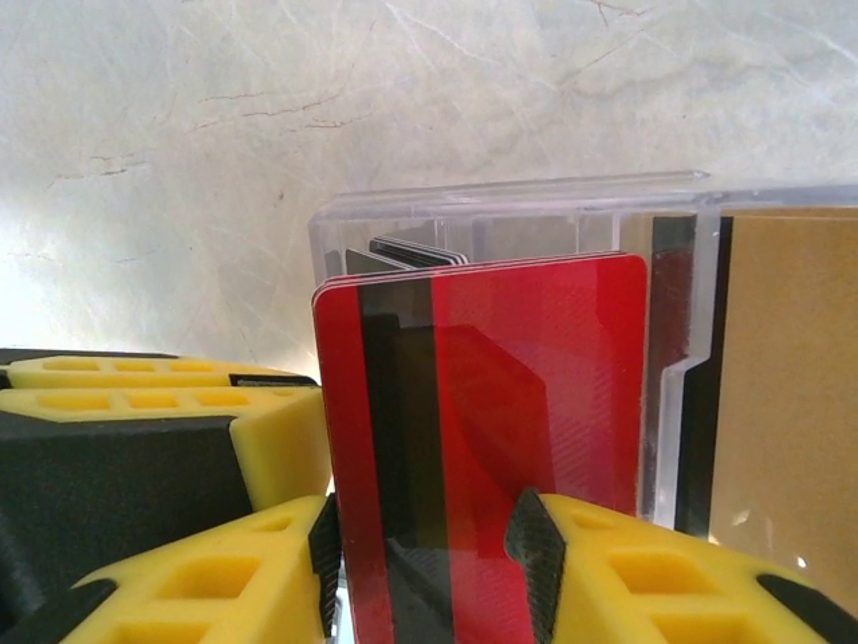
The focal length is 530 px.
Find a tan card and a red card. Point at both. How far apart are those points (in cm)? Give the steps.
Tan card: at (790, 403), depth ~ 7.9 cm
Red card: at (536, 391), depth ~ 8.8 cm
Offset in the image plane ~ 3.7 cm
Depth offset = 8.8 - 7.9 = 0.9 cm
Straight-line distance = sqrt(offset in the image plane**2 + depth offset**2) = sqrt(3.7**2 + 0.9**2) = 3.8 cm
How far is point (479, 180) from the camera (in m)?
0.13
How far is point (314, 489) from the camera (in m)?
0.11
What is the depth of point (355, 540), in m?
0.09
